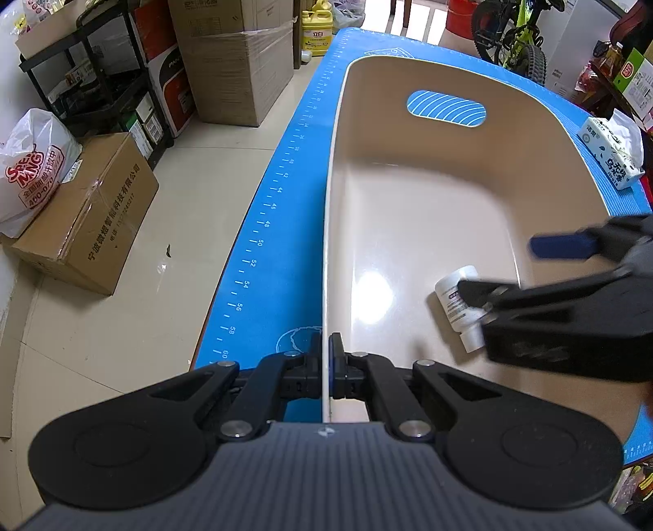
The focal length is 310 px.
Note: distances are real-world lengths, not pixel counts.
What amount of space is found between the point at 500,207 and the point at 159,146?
3.369ft

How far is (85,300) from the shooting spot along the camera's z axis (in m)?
0.679

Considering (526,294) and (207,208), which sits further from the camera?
(207,208)

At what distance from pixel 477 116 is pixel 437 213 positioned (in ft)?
0.710

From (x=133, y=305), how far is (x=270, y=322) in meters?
0.671

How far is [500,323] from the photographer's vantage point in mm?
108

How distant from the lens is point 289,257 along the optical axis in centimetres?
25.3

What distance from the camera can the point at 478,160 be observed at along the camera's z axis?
0.282 metres

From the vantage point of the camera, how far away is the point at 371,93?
231mm

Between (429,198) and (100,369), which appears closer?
(429,198)

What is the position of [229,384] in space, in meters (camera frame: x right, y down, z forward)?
(-0.029, 0.034, 0.080)

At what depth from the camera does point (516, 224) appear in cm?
27.0

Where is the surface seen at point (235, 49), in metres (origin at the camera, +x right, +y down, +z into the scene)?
(-0.270, -0.625, 0.686)

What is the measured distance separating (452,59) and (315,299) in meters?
0.520

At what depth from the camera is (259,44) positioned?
0.725 m

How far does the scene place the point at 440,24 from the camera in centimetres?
162.9

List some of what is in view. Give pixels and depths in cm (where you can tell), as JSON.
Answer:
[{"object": "beige plastic basin", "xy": [339, 172]}, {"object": "blue mat", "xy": [286, 204], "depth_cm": 27.6}, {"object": "white pill bottle", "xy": [457, 306]}, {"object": "tissue pack", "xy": [610, 157]}]
